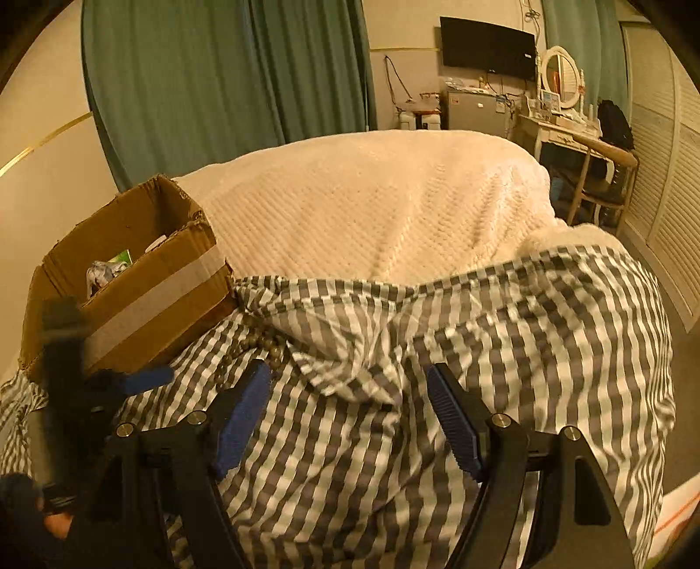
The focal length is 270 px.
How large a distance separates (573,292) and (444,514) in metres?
0.18

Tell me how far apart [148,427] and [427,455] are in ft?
0.92

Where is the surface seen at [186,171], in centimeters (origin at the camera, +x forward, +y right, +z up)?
(120.0, -92.1, 68.5)

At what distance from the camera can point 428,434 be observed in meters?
0.15

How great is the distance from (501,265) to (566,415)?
15.0 cm

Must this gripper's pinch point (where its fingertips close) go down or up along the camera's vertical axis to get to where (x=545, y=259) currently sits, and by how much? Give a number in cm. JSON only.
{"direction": "up", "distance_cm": 6.5}

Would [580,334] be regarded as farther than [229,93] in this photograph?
No

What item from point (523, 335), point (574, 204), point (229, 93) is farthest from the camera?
point (229, 93)

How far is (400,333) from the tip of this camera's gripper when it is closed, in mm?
116

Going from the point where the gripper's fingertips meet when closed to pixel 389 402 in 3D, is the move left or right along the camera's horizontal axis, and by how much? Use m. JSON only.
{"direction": "right", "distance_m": 0.027}

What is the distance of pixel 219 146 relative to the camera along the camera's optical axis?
141.8cm

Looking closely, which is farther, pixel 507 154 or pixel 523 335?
pixel 507 154

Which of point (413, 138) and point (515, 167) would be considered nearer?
point (515, 167)

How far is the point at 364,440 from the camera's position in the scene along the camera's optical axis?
7.21 inches

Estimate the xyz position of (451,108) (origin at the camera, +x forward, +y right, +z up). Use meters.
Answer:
(1.323, 0.642, 1.168)

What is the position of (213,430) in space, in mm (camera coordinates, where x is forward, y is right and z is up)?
(68, -42, -42)

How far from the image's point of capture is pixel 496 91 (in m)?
1.35

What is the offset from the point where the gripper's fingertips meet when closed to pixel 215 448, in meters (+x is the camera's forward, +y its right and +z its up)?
(-0.067, -0.041, -0.009)

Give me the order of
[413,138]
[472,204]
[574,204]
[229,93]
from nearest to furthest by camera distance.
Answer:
[472,204], [413,138], [574,204], [229,93]

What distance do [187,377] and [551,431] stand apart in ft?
1.05

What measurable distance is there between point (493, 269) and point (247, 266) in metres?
0.30

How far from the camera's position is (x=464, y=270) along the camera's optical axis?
0.958 feet

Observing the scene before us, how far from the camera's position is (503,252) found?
0.29 metres

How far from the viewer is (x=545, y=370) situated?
124 mm

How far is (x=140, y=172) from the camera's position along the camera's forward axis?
0.90 meters

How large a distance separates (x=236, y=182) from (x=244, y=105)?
174.2cm

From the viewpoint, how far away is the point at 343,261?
1.086 ft
